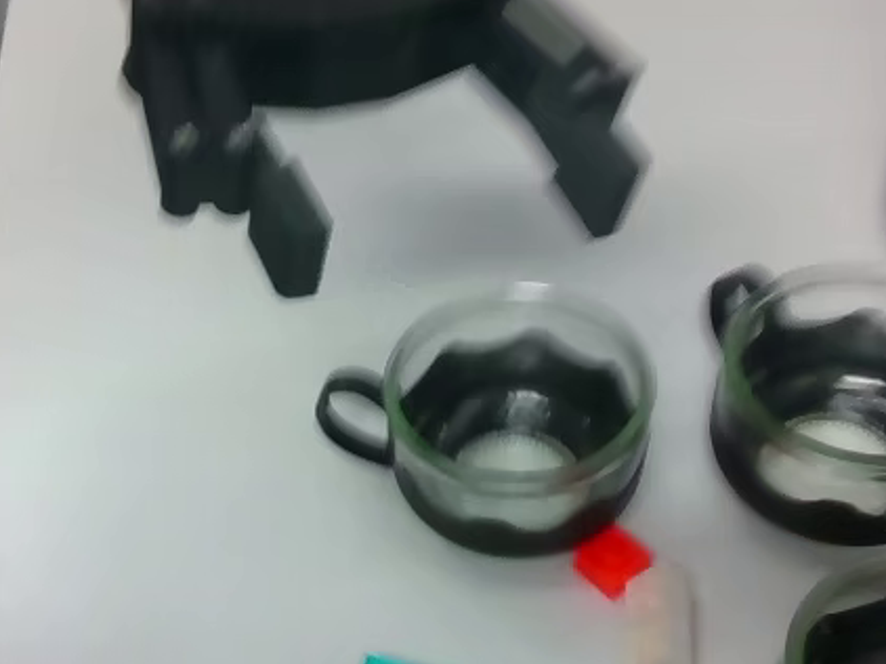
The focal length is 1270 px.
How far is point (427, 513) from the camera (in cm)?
37.2
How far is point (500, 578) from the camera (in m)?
0.38
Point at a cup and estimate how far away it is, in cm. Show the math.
Location: (515, 393)
Edge pixels: (402, 491), (638, 345)
Apparent size = √((638 - 402)² + (491 - 345)²) = 278 px
Physical size ≈ 8.0 cm
Distance = focal length · physical size / apparent size = 1270 · 8.0 / 278 = 36.5 cm
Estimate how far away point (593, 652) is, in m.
0.36
